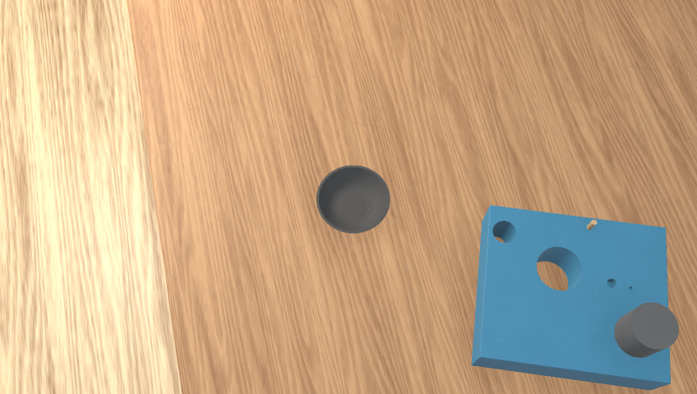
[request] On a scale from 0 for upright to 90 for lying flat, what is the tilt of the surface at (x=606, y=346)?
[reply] ~90°.
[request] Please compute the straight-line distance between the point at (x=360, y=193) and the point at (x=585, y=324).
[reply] ~31.6 centimeters.
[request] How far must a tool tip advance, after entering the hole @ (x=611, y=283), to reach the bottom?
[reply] ~1.2 centimeters.
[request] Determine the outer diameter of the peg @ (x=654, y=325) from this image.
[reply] ~5.0 centimeters.
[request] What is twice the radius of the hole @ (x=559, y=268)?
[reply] ~5.3 centimeters.
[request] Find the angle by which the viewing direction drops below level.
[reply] ~68°.
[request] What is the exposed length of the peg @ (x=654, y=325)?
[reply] ~5.1 centimeters.
